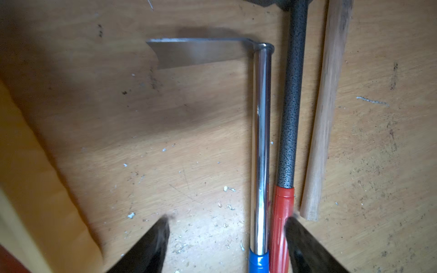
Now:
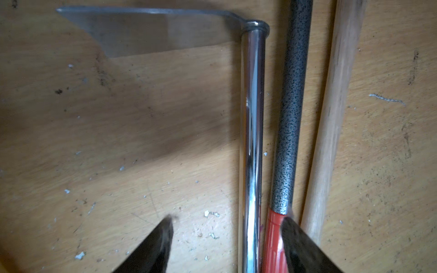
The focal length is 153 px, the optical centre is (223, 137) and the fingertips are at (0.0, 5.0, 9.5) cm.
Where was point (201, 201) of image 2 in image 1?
[221, 178]
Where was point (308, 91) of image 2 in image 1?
[305, 93]
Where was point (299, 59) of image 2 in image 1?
[296, 69]
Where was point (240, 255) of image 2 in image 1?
[252, 226]
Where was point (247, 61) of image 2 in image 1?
[258, 72]
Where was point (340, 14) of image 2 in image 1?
[328, 36]
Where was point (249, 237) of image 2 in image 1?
[260, 213]
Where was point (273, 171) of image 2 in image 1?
[278, 155]
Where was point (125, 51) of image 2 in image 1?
[170, 65]
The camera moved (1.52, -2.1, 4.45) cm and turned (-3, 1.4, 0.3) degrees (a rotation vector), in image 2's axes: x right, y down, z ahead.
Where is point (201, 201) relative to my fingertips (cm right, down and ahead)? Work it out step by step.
In image 1: (221, 178)
Lens distortion: small
Corrected for the turn = (221, 178) rotated by (3, -1.4, -0.3) degrees = (217, 170)
Parallax in y = 170 - 201 = -31 px
Pixels from centre = 170 - 137 = 33 px
Depth = (focal length * move down - pixels from centre * move ahead) / parallax = (153 * (-2.1) - 33 * 4.45) / (-31) = (-321.3 - 146.85) / (-31) = -468.15 / (-31) = 15.1 cm
Right of the camera: about -2.2 cm
Down from the camera: about 5.9 cm
From the fingertips = (right, down, depth) - fingertips = (-2.2, 5.9, 15.1) - (0.0, 5.0, 9.5) = (-2.2, 0.9, 5.6) cm
If I closed now, would that point be between the fingertips? no
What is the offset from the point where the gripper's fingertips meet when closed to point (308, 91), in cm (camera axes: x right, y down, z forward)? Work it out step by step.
In image 1: (305, 93)
Lens distortion: small
Corrected for the turn = (305, 93) rotated by (3, -1.4, -0.3) degrees = (301, 84)
Parallax in x = 301 - 308 = -7 px, too small to triangulate
Estimated depth: about 16.9 cm
Right of the camera: about 9.4 cm
Down from the camera: about -4.8 cm
From the fingertips = (right, down, depth) - fingertips = (9.4, -4.8, 16.9) - (0.0, 5.0, 9.5) = (9.4, -9.8, 7.4) cm
If I closed now, would that point be between the fingertips? no
